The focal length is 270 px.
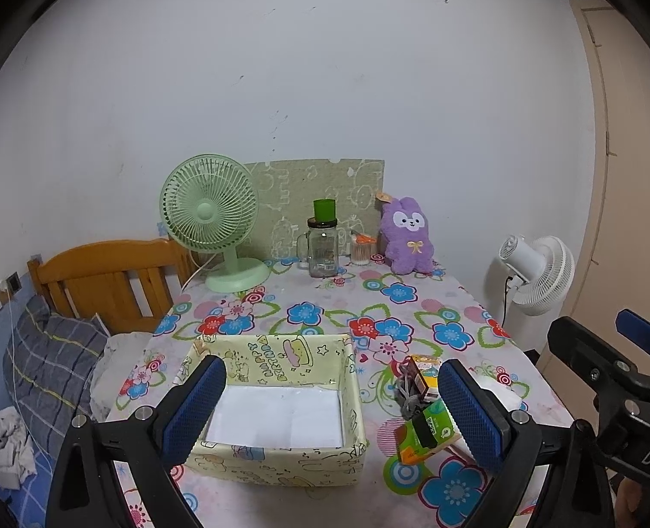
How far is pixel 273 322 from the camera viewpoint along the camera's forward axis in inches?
19.31

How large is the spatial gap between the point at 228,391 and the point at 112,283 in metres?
0.74

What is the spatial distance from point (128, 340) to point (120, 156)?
55.0 cm

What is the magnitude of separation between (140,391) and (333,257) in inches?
19.93

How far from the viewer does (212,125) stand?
60.4cm

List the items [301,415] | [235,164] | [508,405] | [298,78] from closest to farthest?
1. [508,405]
2. [301,415]
3. [235,164]
4. [298,78]

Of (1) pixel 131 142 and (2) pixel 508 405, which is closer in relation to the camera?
(2) pixel 508 405

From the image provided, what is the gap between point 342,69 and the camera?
572 millimetres

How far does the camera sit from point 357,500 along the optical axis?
0.19 m

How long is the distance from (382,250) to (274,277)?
0.33m

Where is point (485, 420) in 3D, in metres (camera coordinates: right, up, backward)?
(0.052, -0.049, -0.062)

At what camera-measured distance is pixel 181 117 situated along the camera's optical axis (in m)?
0.58

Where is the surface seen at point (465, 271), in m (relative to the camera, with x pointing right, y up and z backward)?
(0.500, -0.020, -0.853)

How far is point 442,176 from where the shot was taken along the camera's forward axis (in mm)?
715

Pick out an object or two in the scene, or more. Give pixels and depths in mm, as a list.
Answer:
- pale yellow cartoon-print fabric box (276, 455): 167 mm

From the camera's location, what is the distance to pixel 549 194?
74.6cm

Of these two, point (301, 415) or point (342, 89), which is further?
point (342, 89)

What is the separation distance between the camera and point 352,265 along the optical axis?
71.8cm
